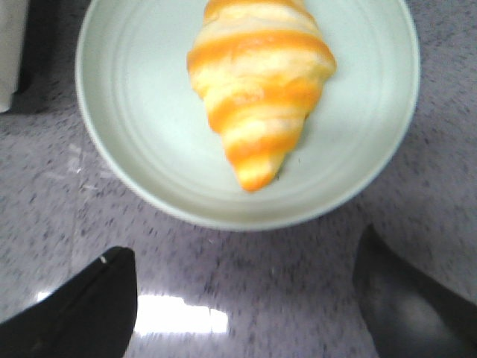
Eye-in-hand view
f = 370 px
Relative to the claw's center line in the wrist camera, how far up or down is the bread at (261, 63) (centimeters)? up: 5.6 cm
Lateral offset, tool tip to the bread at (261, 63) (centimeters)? right: 0.9 cm
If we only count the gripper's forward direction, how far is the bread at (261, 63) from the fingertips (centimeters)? 9.9 cm
